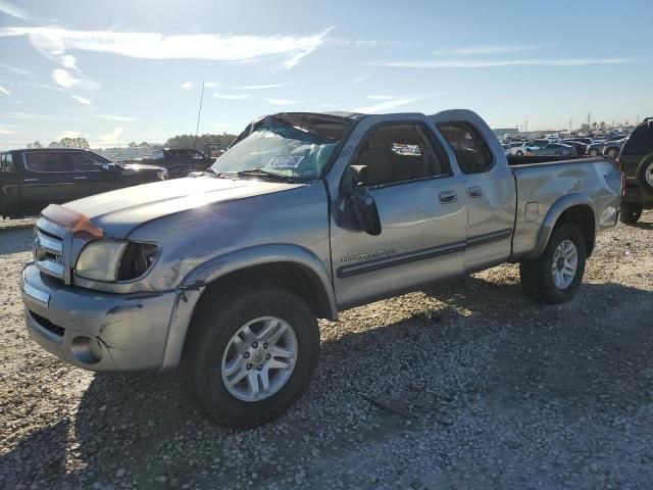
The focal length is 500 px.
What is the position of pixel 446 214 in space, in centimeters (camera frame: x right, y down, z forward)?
(92, -23, 384)

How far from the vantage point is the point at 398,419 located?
314cm

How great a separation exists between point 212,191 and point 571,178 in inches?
141

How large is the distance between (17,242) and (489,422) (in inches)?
381

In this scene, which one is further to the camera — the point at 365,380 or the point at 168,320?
the point at 365,380

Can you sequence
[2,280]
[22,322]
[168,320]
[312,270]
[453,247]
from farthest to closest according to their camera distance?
[2,280]
[22,322]
[453,247]
[312,270]
[168,320]

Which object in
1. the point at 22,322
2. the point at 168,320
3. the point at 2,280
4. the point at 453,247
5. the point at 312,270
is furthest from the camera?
the point at 2,280

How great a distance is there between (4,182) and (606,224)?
36.5ft

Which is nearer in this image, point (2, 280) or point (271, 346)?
point (271, 346)

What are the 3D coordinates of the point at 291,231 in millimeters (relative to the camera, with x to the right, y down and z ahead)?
(-213, -83, 3031)

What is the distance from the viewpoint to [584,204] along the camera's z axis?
5.05 metres

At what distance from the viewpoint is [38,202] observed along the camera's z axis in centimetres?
1095

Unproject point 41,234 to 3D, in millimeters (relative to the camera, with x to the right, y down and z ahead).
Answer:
(-1789, -67, 3148)

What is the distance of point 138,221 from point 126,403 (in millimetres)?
1376

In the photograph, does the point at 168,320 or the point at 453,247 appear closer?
the point at 168,320

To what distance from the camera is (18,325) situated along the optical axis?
4785 millimetres

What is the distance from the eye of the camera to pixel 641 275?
6020 millimetres

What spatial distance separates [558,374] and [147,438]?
285cm

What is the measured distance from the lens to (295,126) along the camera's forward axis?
3.98 meters

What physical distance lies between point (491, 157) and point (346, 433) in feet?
8.84

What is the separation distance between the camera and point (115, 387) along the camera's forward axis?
354 centimetres

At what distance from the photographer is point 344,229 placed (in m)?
3.28

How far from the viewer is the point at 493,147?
14.5 ft
